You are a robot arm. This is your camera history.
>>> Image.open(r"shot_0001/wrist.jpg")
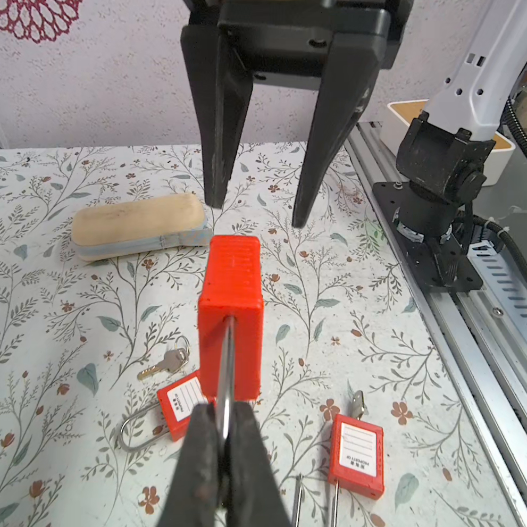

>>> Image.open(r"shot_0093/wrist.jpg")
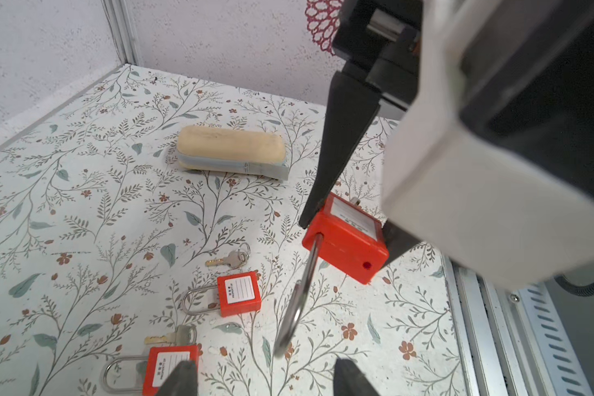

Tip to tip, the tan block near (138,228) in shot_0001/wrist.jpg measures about 17 cm.
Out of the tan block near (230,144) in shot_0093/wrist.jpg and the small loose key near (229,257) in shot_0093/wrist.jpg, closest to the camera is the small loose key.
